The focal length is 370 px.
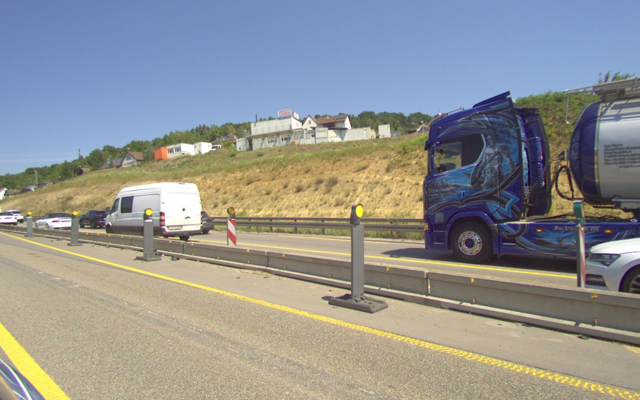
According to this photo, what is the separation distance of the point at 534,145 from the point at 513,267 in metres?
2.71

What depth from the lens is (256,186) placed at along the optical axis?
33927 mm

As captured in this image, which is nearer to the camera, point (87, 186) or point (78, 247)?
point (78, 247)

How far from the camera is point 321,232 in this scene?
19.0 metres

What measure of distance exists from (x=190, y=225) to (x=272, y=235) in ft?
17.9

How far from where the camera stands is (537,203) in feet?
26.9

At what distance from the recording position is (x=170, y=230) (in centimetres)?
1462

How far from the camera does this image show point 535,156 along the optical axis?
8.32 m

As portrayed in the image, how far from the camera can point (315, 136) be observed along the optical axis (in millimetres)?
72038

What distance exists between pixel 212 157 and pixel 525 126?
66.1m

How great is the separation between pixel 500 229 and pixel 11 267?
41.4 feet

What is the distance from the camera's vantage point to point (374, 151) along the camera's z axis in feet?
97.8

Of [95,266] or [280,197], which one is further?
[280,197]

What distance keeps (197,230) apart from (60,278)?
7493 millimetres

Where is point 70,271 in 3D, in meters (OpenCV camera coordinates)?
(-6.07, 1.68, 8.89)

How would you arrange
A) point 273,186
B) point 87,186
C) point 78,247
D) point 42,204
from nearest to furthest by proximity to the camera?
1. point 78,247
2. point 273,186
3. point 87,186
4. point 42,204

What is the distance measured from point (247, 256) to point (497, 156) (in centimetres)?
643

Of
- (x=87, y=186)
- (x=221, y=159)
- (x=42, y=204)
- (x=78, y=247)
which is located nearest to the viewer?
(x=78, y=247)

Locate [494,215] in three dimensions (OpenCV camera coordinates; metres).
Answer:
(4.17, 0.35, 8.88)

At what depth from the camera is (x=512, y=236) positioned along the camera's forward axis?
8667 mm

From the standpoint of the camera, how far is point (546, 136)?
8.17 meters

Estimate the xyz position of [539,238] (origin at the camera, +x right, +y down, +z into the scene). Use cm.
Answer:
(486, 84, 827)

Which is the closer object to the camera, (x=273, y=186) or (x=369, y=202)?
(x=369, y=202)
